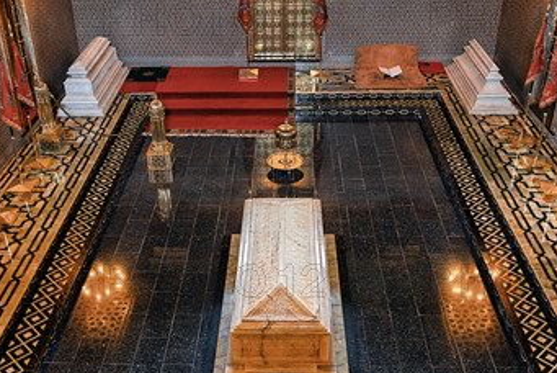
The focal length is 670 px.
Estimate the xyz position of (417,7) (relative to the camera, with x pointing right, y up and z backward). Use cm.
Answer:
(196, 252, -957)

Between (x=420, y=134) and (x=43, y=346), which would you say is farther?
(x=420, y=134)

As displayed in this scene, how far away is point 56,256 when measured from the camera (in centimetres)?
584

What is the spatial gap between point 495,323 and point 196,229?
2.71 m

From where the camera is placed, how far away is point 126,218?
641 centimetres

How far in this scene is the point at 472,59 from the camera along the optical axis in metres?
9.12

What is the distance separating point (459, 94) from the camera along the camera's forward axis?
8996mm

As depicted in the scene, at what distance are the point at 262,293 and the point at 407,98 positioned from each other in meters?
5.16

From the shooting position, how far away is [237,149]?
7.74 m

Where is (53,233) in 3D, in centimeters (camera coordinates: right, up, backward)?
(-208, -43, -616)

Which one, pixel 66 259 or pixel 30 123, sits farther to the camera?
pixel 30 123

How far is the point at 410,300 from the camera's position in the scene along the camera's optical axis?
5.37m

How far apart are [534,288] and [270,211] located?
2.22 m

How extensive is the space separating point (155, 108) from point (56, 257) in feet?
6.78

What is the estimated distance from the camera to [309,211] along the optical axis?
220 inches

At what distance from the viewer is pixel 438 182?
7.04 m

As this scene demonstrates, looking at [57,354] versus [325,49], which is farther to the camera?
[325,49]

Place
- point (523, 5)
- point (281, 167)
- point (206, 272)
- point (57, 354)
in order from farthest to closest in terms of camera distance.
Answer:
point (523, 5), point (281, 167), point (206, 272), point (57, 354)

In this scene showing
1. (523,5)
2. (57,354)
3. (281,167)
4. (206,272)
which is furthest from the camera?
(523,5)

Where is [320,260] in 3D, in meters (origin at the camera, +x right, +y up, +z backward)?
(0.31, -0.55, -4.96)

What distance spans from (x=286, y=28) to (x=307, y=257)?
566 centimetres

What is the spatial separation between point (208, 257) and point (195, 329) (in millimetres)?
924

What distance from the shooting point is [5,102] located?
6683 millimetres
